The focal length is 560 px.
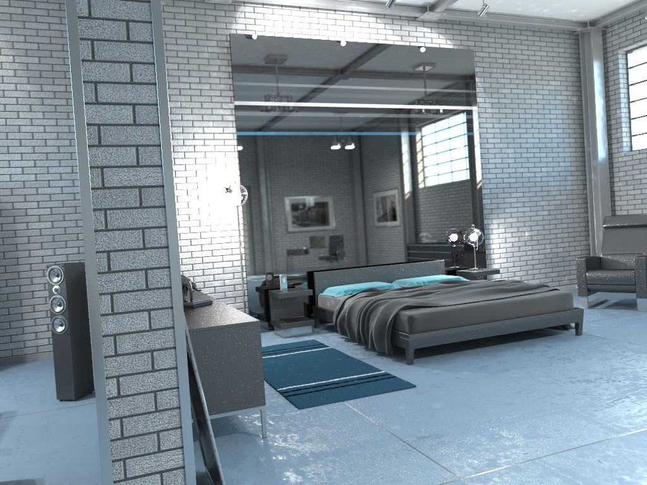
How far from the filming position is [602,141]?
27.4 ft

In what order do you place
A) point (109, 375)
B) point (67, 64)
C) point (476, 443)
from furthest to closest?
point (67, 64) → point (476, 443) → point (109, 375)

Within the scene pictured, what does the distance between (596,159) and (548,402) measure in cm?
608

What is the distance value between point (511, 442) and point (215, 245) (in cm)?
437

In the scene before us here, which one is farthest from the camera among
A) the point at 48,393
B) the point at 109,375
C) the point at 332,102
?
the point at 332,102

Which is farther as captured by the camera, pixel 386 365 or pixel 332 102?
pixel 332 102

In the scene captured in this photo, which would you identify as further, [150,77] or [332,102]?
[332,102]

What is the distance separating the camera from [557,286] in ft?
27.7

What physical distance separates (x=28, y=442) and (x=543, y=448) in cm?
298

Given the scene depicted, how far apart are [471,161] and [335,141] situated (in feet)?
6.65

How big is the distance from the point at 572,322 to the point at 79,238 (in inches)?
200

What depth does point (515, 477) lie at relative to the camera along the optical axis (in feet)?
8.34

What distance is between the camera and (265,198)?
21.7 ft

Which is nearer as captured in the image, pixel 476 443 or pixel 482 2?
pixel 476 443

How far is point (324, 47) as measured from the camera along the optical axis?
22.6 feet

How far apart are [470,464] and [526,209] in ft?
20.2

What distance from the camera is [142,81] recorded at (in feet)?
6.41

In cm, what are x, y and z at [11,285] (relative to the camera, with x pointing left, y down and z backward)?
(321, 44, -577)

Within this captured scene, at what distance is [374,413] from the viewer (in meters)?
3.53

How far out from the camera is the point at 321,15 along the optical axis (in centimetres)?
704

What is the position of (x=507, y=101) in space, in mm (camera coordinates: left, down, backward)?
(-2656, -2043, -8108)

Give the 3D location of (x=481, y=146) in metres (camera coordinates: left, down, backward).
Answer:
(-2.23, -1.37, -7.94)

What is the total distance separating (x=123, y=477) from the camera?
193 centimetres
